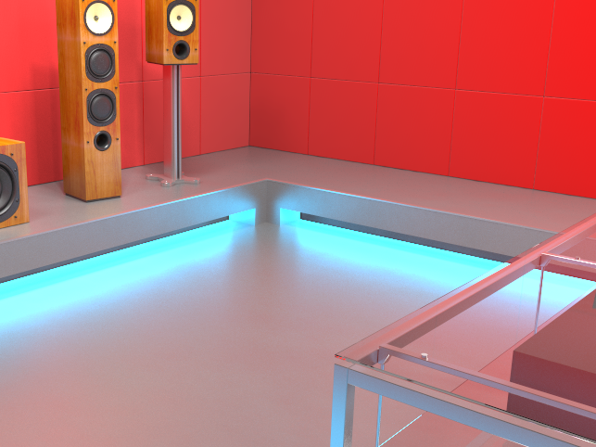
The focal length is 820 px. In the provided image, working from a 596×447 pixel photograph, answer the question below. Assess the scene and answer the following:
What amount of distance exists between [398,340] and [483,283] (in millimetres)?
359

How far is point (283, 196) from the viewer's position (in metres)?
4.58

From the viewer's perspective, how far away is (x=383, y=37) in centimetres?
494

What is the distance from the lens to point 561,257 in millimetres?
1786

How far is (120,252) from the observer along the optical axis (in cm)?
402

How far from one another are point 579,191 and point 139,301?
2.43m

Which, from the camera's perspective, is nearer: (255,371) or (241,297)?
(255,371)

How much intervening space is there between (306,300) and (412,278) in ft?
1.94

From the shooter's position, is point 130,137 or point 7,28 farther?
point 130,137

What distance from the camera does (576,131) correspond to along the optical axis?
438cm

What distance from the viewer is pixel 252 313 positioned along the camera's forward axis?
329cm

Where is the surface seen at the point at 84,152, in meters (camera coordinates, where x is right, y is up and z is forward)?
(-1.02, 0.34, 3.89)

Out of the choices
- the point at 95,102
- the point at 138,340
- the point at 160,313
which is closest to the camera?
the point at 138,340

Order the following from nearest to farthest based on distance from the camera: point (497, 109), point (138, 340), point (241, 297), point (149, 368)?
1. point (149, 368)
2. point (138, 340)
3. point (241, 297)
4. point (497, 109)

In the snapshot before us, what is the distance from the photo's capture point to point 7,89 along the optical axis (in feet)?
13.3

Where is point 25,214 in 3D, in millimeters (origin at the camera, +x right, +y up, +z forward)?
(-1200, 39, 3546)

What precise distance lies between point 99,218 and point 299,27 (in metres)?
2.21

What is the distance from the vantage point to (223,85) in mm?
5380

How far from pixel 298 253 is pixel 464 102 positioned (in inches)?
54.4

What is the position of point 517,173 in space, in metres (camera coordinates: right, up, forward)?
(1.20, 0.27, 4.61)

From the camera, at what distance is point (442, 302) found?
1.48 m

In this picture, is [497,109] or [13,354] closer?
[13,354]

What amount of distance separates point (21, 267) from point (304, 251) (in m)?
1.43
